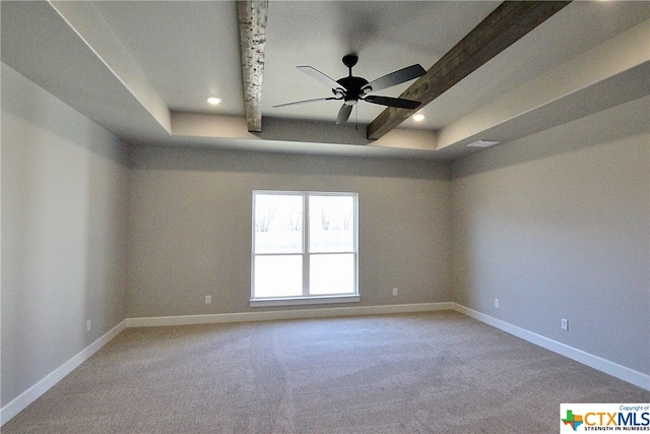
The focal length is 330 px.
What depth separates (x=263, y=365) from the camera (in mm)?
3348

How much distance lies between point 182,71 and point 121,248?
2.66 m

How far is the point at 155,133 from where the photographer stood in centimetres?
414

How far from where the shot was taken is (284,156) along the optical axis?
521cm

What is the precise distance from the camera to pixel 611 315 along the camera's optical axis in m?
3.19

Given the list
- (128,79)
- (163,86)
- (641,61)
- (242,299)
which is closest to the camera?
(641,61)

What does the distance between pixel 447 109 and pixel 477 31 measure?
1735mm

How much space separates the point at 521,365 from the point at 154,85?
15.7 feet

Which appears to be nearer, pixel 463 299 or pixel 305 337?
pixel 305 337

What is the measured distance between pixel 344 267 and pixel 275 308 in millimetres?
1304

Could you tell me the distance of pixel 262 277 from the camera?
5.13m

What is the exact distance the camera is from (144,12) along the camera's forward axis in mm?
2275

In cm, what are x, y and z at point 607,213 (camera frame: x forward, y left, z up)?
(323, -281, 3)

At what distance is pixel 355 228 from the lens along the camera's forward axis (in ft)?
18.1

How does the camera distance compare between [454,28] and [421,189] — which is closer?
[454,28]

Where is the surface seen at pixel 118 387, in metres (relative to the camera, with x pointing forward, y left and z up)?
(2.87, 1.82, -1.50)

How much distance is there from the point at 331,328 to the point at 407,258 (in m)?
1.87

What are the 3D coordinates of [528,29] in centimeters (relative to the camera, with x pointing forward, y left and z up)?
(208, -130, 119)

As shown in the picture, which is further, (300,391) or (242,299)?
(242,299)

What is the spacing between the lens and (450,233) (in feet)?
18.9

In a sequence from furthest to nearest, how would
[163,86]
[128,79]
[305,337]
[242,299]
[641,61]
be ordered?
[242,299], [305,337], [163,86], [128,79], [641,61]

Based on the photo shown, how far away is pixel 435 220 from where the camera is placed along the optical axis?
572cm

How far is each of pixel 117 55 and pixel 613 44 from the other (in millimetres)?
3861
